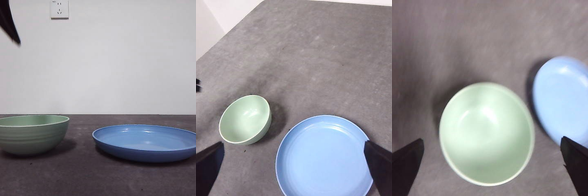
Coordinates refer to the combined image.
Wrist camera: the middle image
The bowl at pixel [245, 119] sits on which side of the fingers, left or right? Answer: left
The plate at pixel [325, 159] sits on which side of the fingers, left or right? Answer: right
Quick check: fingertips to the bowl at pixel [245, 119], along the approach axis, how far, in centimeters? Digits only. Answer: 37.5
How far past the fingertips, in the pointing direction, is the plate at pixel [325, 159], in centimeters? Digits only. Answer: 22.9
